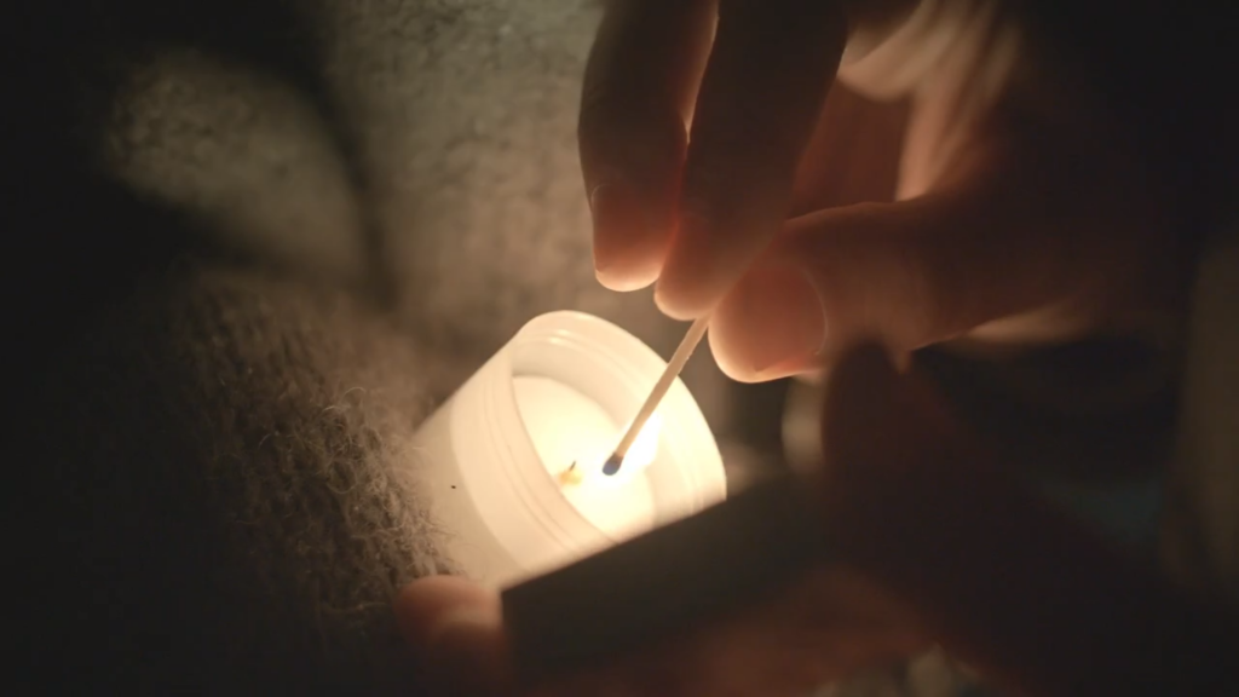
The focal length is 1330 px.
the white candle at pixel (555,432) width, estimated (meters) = 0.048
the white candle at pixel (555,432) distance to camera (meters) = 0.242
